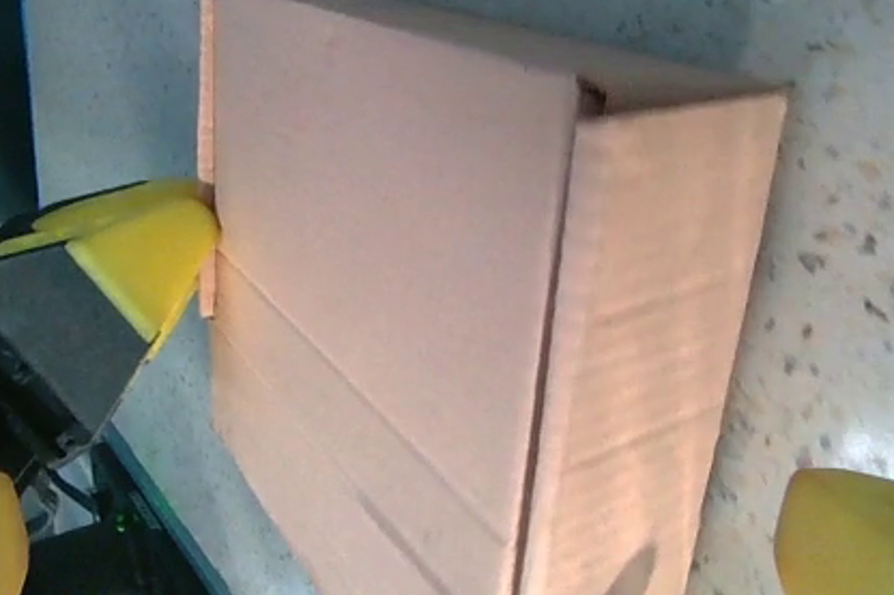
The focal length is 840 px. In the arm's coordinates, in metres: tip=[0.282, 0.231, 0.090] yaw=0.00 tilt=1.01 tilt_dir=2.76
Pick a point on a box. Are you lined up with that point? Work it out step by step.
Box: pixel (476, 291)
Going straight down, the gripper lands at: (814, 368)
Error right in the image: about -0.031 m
Error up in the image: about 0.014 m
Image right, in the arm's axes = (cos(yaw), sin(yaw)) = (cos(0.00), sin(0.00)) = (1.000, 0.000)
Image up, in the arm's axes = (-sin(yaw), cos(yaw)) = (0.000, 1.000)
Move = error right * image right + error up * image up = -0.031 * (1.000, 0.000) + 0.014 * (0.000, 1.000) = (-0.031, 0.014) m
Goal = tip + move = (0.282, 0.231) + (-0.031, 0.014) = (0.251, 0.245) m
Distance to move = sqrt((-0.031)^2 + 0.014^2) = 0.034 m
Lined up (within 0.02 m)? 0.034 >= 0.02, so no
